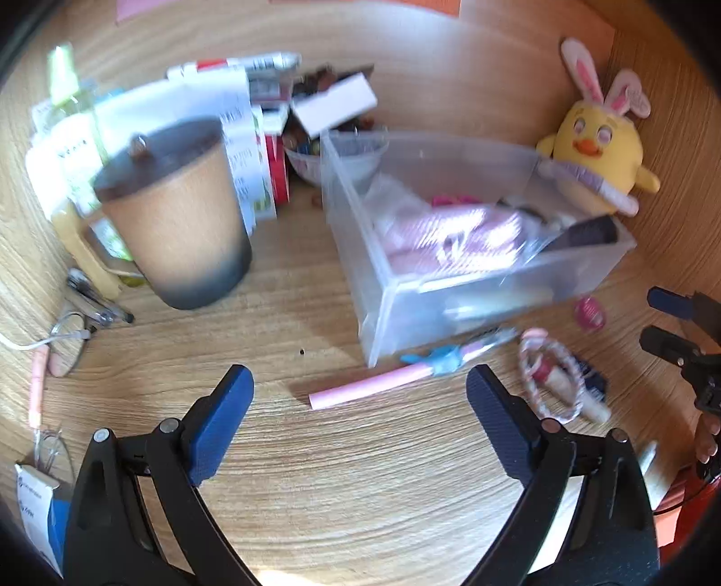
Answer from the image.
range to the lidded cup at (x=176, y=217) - 4.7 inches.
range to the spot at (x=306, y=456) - 5.0 inches.
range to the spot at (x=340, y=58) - 8.7 inches.
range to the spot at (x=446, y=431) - 5.5 inches.
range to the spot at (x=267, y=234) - 9.1 inches.
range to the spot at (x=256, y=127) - 6.8 inches.
